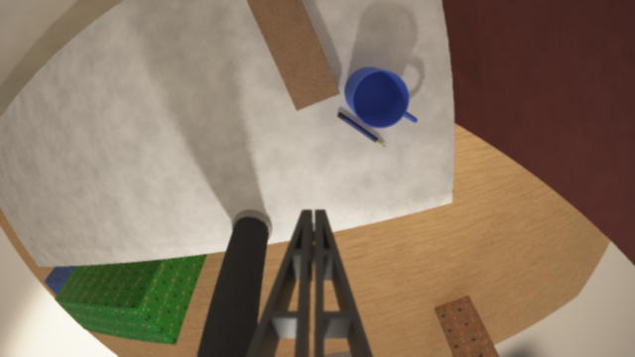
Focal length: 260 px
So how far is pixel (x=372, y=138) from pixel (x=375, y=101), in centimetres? About 6.9cm
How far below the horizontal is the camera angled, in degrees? About 62°
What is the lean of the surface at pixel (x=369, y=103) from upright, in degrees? About 90°
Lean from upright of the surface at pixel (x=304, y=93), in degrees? About 90°
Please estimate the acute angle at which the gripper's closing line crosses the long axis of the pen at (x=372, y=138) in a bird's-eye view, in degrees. About 36°
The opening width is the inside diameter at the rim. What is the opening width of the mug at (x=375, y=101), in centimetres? About 8.8cm
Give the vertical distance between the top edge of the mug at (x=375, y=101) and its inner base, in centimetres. About 7.3cm
